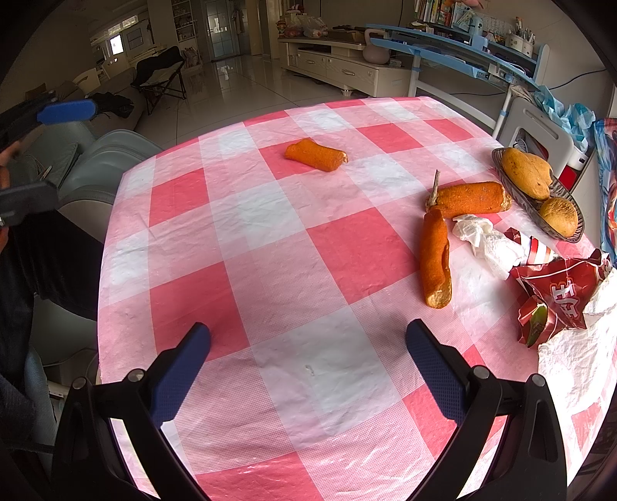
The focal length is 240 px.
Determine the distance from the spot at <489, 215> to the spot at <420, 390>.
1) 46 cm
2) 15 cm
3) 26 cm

2)

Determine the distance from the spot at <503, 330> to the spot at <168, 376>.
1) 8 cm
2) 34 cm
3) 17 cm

3)

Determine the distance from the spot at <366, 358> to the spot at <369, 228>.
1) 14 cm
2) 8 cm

2)

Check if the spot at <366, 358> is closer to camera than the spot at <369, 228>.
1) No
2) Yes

2)

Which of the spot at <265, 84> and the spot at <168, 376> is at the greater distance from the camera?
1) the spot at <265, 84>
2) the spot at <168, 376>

1)

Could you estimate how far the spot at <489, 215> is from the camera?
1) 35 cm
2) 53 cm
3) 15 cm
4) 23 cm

3)

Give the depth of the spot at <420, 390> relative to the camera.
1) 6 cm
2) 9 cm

2)

